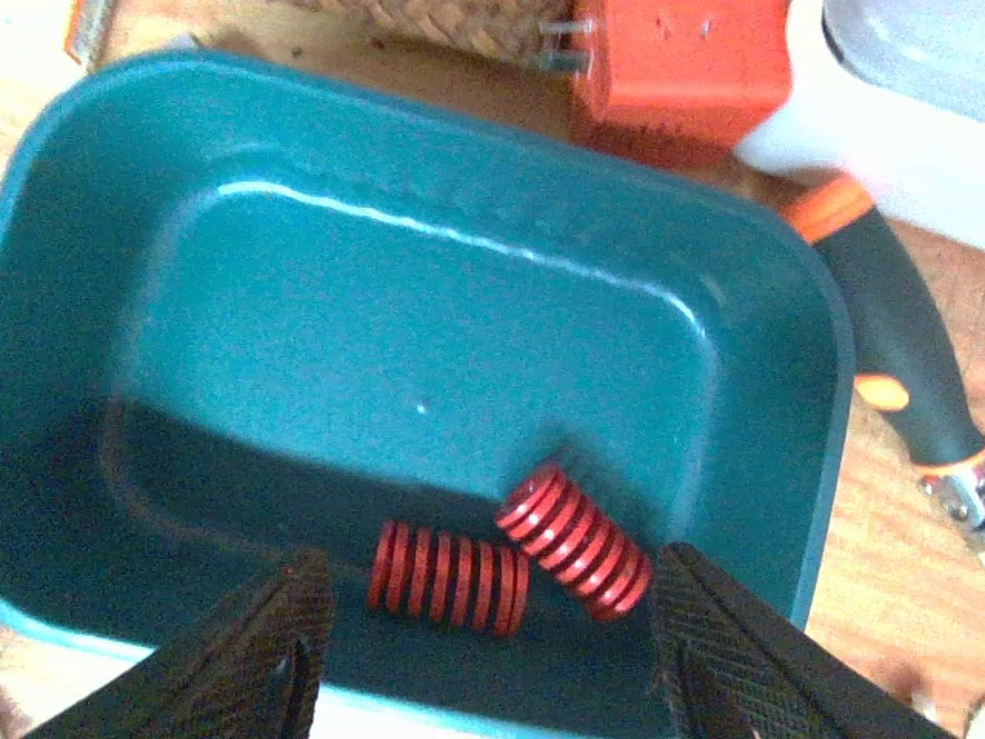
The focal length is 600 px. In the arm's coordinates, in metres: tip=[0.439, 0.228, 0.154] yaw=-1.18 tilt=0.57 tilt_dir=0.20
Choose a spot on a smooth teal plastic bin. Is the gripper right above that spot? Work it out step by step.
Smooth teal plastic bin: pixel (310, 308)
Where the gripper would land: (458, 487)
Offset right in the picture: about -0.055 m
Offset up in the picture: about 0.067 m
Picture right, in the arm's axes = (cos(yaw), sin(yaw)) = (cos(-1.18), sin(-1.18)) = (0.381, -0.925)
Picture up, in the arm's axes = (-sin(yaw), cos(yaw)) = (0.925, 0.381)
Move = offset right * picture right + offset up * picture up = -0.055 * (0.381, -0.925) + 0.067 * (0.925, 0.381) = (0.041, 0.076) m
Goal = tip + move = (0.439, 0.228) + (0.041, 0.076) = (0.480, 0.304) m
Distance to move = sqrt(0.041^2 + 0.076^2) = 0.086 m
Lined up (within 0.02 m)? 0.086 >= 0.02, so no
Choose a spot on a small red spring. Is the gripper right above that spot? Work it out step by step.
Small red spring: pixel (548, 516)
Where the gripper would land: (458, 487)
Offset right in the picture: about 0.029 m
Offset up in the picture: about -0.008 m
Picture right, in the arm's axes = (cos(yaw), sin(yaw)) = (cos(-1.18), sin(-1.18)) = (0.381, -0.925)
Picture up, in the arm's axes = (-sin(yaw), cos(yaw)) = (0.925, 0.381)
Move = offset right * picture right + offset up * picture up = 0.029 * (0.381, -0.925) + (-0.008) * (0.925, 0.381) = (0.004, -0.030) m
Goal = tip + move = (0.439, 0.228) + (0.004, -0.030) = (0.443, 0.198) m
Distance to move = sqrt(0.004^2 + (-0.030)^2) = 0.030 m
Lined up (within 0.02 m)? 0.030 >= 0.02, so no
